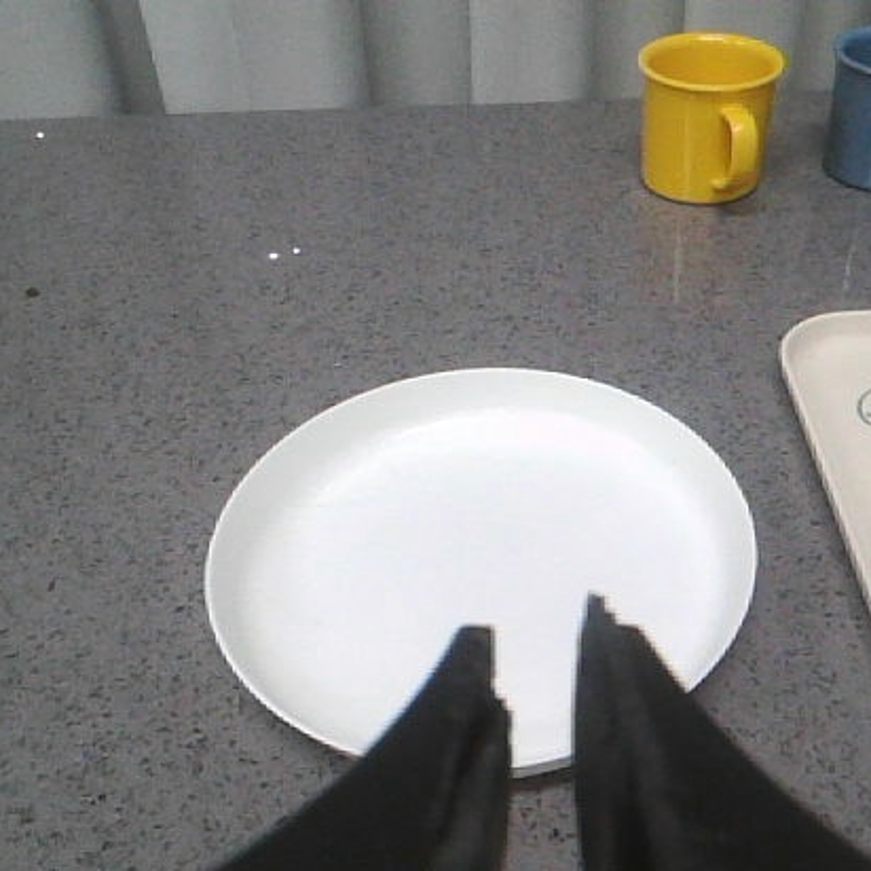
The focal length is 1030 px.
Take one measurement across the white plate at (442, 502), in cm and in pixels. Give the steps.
Actual size ≈ 18.2 cm
Edges: (214, 535), (750, 597)
Size in the image = √((750 − 214)² + (597 − 535)²) = 540 px
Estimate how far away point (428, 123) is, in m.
0.66
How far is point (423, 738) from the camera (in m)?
0.09
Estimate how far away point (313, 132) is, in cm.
65.8
